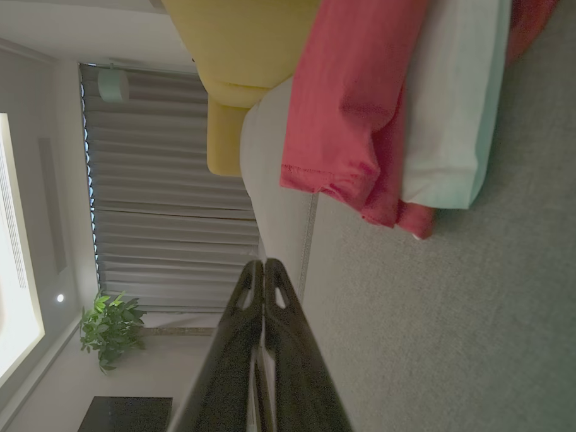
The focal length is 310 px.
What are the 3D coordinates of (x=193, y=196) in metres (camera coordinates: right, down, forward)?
(-1.141, -0.237, 3.688)

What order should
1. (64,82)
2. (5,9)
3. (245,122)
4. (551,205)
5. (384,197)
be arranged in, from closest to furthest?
(551,205)
(384,197)
(5,9)
(245,122)
(64,82)

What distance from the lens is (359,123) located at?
15.8 cm

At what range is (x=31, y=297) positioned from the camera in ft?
9.347

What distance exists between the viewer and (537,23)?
0.129 metres

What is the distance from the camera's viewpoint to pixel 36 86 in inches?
112.63

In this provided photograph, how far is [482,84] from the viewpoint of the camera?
0.135 meters

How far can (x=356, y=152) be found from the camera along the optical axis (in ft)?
0.548

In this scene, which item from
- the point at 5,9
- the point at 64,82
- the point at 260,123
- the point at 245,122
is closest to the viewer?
the point at 260,123

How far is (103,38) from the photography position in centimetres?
209.5

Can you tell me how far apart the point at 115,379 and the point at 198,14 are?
11.124 feet

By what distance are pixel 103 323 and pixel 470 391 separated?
3599 millimetres

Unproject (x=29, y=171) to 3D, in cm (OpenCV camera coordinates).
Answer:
(-249.7, -44.5, 280.0)

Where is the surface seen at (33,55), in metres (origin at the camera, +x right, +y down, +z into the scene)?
(-2.302, -1.466, 2.684)

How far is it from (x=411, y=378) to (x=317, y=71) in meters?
0.190

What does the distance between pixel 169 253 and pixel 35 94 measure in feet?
6.995

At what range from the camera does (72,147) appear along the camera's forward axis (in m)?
3.316

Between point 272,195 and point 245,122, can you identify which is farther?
point 245,122

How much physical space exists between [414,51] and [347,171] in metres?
0.063

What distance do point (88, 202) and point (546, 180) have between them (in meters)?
4.161

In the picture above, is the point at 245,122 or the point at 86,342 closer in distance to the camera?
the point at 245,122

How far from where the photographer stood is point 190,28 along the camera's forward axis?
72.6 cm

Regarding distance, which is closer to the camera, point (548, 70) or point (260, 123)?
point (548, 70)
